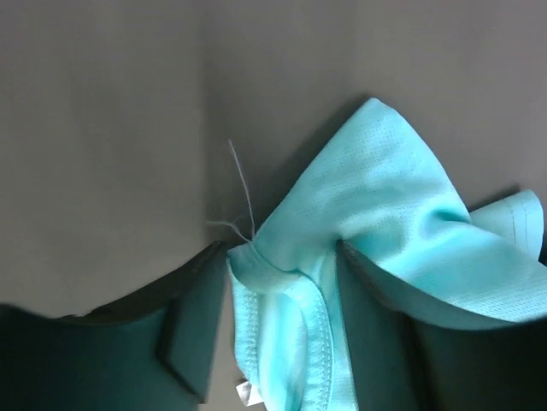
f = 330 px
Given 420 millimetres, is the white label at (245,391) nearer the camera than that? (Y/N)

Y

How much distance separates the camera from the surface at (425,96)? Tell me briefly.

Somewhere near 144 millimetres.

Estimate, in the real 3D scene, the distance from the white label at (245,391) to the surface at (314,397). Tell me briefly.

About 54 millimetres, straight-line.

Along the viewing direction, how far away is the surface at (367,100)? Tell me briefly.

137 millimetres from the camera.

How far off is the surface at (321,183) from whoever took this picture? Answer in a sentence.

The surface at (321,183) sits about 137 millimetres away.

Range to the surface at (314,397)? Tell me briefly.

Estimated at 159 millimetres.

Does the surface at (422,312) appear deeper in the image than the surface at (133,162)? (Y/N)

N

